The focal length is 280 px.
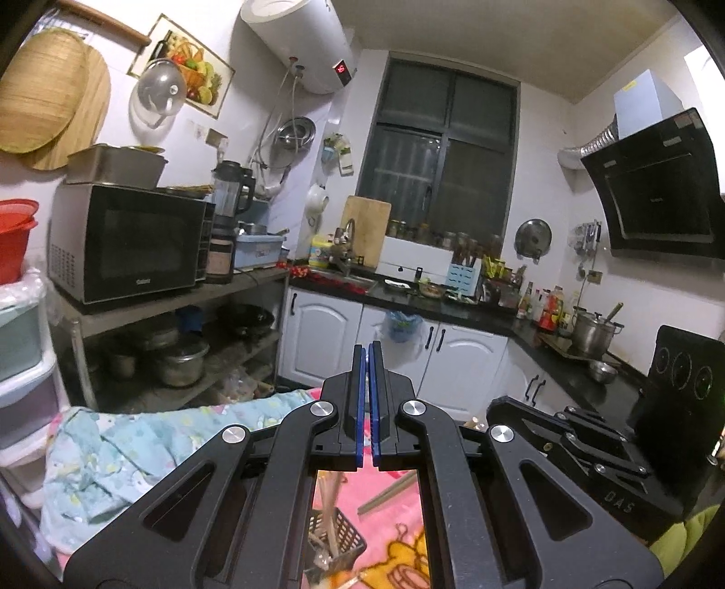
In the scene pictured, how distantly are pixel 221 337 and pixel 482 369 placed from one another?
1389mm

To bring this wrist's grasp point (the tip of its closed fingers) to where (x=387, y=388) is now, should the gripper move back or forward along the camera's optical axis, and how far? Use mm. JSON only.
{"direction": "back", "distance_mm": 42}

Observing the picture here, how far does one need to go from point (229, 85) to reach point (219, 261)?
92.3 cm

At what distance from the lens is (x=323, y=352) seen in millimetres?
1541

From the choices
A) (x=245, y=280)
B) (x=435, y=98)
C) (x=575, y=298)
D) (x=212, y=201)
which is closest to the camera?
(x=212, y=201)

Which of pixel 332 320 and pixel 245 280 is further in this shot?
pixel 332 320

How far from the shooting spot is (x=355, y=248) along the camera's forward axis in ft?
6.372

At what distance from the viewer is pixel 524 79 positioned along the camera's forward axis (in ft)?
5.153

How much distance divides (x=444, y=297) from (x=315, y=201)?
104.4 centimetres

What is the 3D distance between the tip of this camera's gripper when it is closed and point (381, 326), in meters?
1.342

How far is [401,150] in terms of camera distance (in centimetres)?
201.8

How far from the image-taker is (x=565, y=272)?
1.673 metres

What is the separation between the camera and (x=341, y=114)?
1827 millimetres

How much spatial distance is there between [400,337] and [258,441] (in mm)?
1304

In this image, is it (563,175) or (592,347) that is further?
(563,175)

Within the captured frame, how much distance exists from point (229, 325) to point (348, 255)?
0.893m

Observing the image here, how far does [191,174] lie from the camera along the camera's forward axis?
100.8 centimetres

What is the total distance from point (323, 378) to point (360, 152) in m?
1.574

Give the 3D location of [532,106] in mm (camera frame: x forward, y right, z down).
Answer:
(1612, 1398, -1492)

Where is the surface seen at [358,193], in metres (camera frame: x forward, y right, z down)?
(2.002, -0.027, -0.708)

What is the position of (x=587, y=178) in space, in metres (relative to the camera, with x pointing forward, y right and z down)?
(1.422, 1.644, -0.800)

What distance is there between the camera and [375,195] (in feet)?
6.793

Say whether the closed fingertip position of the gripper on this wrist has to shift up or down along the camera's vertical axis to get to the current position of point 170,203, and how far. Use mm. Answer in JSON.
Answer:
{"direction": "up", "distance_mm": 254}

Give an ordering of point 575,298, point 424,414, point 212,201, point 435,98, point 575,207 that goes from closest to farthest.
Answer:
point 424,414
point 212,201
point 575,298
point 575,207
point 435,98

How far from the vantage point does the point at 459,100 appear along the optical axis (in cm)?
183.6

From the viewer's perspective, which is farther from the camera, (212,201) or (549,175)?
(549,175)

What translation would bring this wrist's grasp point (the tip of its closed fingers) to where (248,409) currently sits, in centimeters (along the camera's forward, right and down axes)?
(48.3, -28.5, 26.9)
